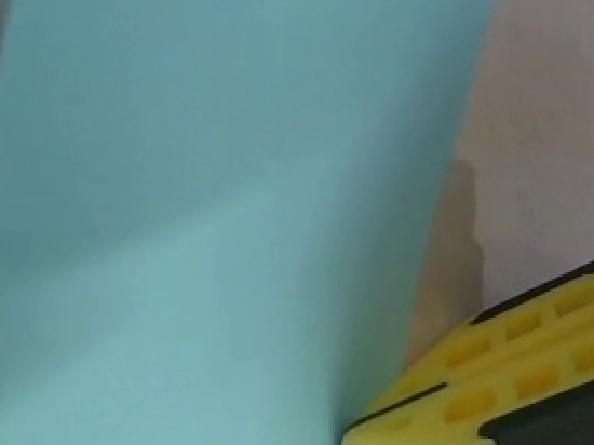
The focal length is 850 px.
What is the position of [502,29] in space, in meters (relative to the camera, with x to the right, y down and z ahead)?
(0.043, -0.041, 0.177)

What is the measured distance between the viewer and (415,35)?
0.159 m

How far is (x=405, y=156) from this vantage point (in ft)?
0.532

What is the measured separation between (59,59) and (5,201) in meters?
0.020

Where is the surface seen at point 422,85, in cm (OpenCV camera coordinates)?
(2.4, -2.6, 16.3)

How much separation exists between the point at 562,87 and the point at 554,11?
1.8 cm

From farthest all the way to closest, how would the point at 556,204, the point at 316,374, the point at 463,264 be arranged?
the point at 556,204
the point at 463,264
the point at 316,374

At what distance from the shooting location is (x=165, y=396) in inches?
5.22

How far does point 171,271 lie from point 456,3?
8.0 centimetres

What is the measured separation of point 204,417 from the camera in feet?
0.454

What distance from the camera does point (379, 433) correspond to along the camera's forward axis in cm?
15.2

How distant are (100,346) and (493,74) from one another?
10.1 cm

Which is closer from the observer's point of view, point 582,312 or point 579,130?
point 582,312

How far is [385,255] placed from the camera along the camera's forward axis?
0.533 ft

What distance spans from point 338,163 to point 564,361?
0.170 feet

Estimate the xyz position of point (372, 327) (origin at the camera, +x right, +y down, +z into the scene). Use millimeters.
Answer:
(15, 20, 163)

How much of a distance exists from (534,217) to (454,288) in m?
0.032

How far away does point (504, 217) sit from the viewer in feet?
0.617

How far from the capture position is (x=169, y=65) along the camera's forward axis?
0.408 ft

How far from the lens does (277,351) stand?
0.147m

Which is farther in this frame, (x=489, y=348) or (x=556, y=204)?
(x=556, y=204)

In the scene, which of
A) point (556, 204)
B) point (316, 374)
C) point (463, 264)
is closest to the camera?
point (316, 374)

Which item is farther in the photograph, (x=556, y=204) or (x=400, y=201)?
(x=556, y=204)
